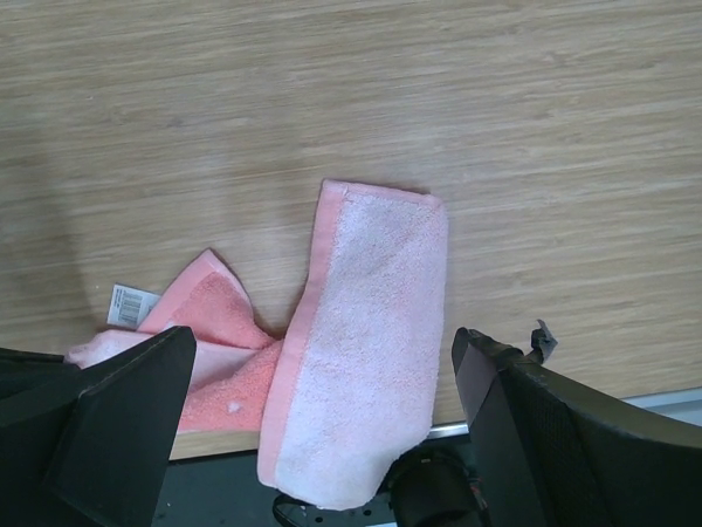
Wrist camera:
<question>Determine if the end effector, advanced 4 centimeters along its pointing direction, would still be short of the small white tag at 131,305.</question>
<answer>Yes</answer>
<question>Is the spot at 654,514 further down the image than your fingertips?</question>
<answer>Yes.</answer>
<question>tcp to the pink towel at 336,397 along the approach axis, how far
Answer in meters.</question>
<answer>The pink towel at 336,397 is 0.052 meters ahead.</answer>
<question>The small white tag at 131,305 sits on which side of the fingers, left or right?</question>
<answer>Confirmed: left.</answer>
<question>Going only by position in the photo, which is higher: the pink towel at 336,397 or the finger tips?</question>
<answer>The finger tips are higher in the photo.</answer>
